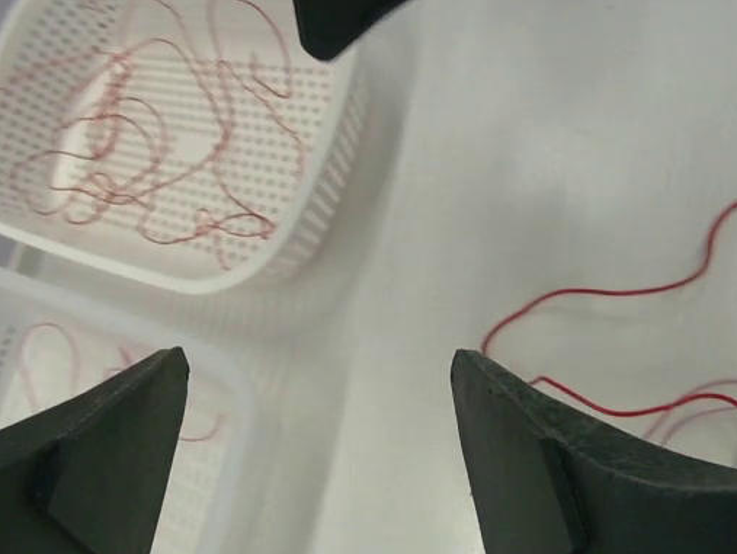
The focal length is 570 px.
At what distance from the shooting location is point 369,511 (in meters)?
0.362

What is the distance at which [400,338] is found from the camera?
383 millimetres

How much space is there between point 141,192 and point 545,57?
0.340 metres

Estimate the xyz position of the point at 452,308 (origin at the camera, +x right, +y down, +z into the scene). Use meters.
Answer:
(0.055, 0.021, 0.376)

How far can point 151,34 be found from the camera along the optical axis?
51.6cm

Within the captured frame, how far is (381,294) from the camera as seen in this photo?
395 millimetres

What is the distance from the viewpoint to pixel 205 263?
1.465 feet

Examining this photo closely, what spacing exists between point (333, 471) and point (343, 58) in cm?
26.4

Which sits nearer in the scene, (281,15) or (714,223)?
(714,223)

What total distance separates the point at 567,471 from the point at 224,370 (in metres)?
0.252

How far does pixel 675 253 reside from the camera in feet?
1.110

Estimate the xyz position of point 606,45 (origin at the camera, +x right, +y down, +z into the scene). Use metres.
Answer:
(0.155, -0.151, 0.383)

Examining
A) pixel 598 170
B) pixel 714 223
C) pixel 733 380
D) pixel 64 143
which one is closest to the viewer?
pixel 733 380

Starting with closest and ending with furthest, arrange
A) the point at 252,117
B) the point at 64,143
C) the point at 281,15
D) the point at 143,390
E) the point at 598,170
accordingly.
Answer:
1. the point at 143,390
2. the point at 598,170
3. the point at 281,15
4. the point at 252,117
5. the point at 64,143

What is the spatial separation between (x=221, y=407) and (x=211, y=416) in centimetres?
1.1

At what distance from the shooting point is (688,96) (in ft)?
1.172

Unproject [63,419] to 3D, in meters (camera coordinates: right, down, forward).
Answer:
(-0.052, 0.024, 0.092)

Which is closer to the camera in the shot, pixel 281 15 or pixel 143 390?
pixel 143 390

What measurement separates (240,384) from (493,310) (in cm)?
16.6

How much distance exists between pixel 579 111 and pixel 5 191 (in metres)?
0.470

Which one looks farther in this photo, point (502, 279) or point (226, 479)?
point (502, 279)

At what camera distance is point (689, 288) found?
33.1cm

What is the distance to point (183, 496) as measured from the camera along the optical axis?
40.5 cm
